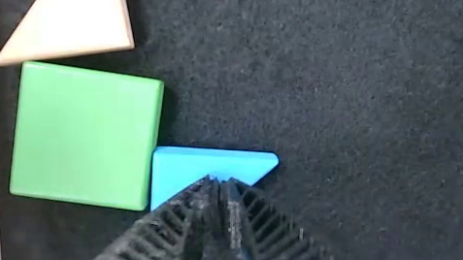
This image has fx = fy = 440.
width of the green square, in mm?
approximately 37 mm

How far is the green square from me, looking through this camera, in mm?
approximately 118 mm

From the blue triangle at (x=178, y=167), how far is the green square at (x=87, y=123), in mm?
approximately 27 mm

